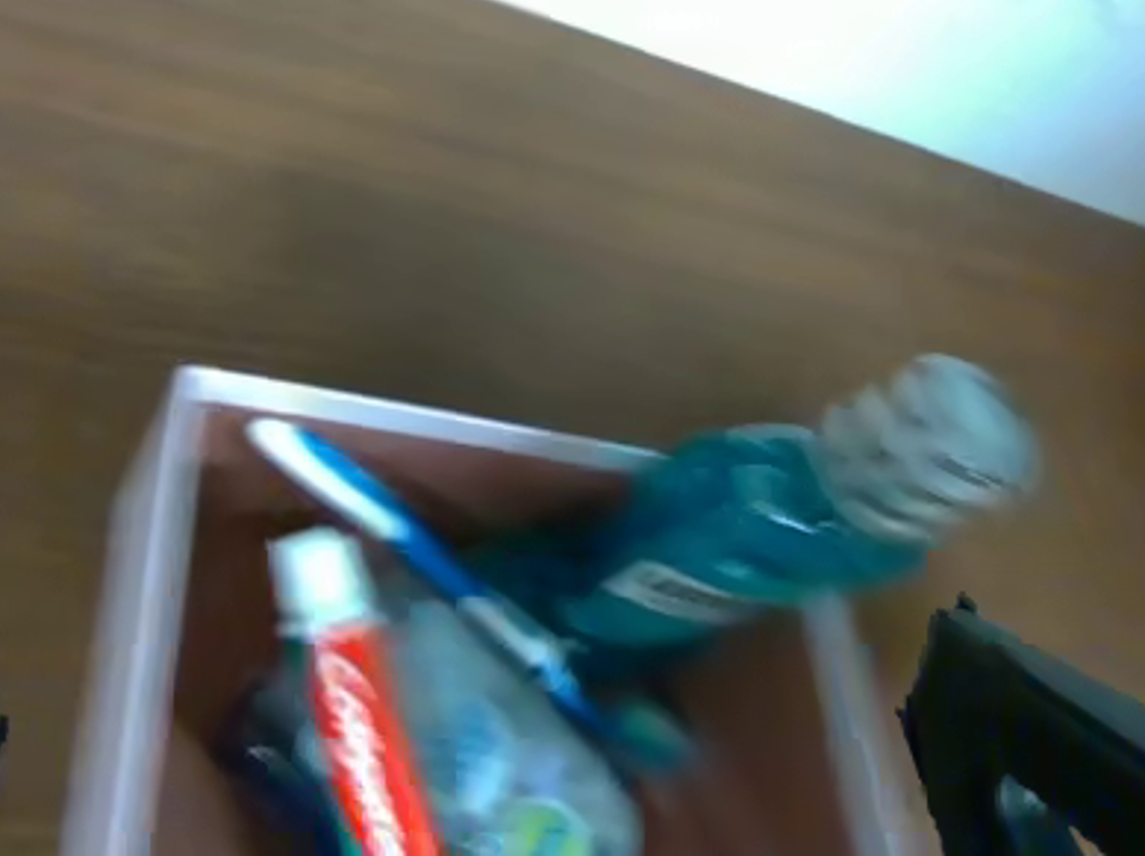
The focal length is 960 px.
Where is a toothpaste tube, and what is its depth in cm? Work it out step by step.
Position in the image: (322, 580)
Edges: (314, 708), (391, 687)
Span in the image = sqrt((391 - 314)**2 + (708 - 687)**2) = 80 px
Physical span ~ 1.7 cm
Distance from the camera = focal length * physical span / span in the image = 960 * 1.7 / 80 = 20.4 cm
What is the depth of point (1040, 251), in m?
0.640
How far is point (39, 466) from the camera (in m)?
0.287
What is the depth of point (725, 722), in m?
0.302
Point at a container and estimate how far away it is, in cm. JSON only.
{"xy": [787, 792], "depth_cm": 27.4}
